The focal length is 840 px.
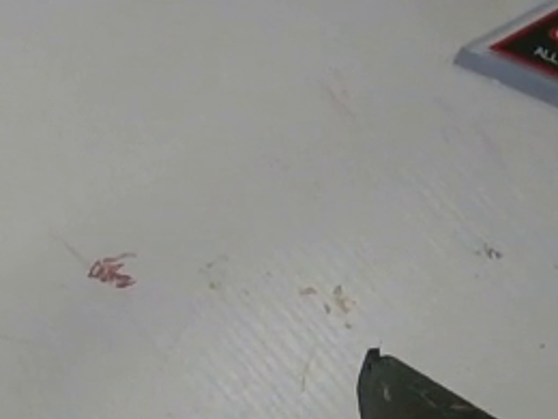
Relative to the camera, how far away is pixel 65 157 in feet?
1.007

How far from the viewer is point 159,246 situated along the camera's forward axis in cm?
29.7

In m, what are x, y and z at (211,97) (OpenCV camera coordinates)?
(-0.027, -0.043, 0.331)

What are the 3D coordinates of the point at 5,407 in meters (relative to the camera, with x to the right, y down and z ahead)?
(-0.088, 0.064, 0.258)

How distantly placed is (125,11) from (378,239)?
0.454 feet

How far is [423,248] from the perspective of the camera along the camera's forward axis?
1.035ft

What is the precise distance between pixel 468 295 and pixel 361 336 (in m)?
0.043

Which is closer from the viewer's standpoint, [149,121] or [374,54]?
[149,121]

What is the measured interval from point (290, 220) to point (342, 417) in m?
0.074

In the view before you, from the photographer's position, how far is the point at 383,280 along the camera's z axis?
0.306 metres

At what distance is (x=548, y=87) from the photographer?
0.354m

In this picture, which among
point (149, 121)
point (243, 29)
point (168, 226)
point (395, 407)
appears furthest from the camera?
point (243, 29)

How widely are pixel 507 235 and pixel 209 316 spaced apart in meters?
0.116

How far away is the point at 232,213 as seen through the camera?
308 millimetres

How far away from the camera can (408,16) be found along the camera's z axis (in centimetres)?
36.9

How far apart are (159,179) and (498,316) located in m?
0.130

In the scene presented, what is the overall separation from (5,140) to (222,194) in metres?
0.083

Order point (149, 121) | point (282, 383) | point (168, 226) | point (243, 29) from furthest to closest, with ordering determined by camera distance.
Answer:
1. point (243, 29)
2. point (149, 121)
3. point (168, 226)
4. point (282, 383)

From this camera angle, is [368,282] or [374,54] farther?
[374,54]

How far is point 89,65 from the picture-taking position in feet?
1.079

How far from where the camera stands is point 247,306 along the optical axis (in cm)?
29.2

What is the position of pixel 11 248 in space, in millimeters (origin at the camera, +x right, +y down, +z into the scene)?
(-94, 13, 285)
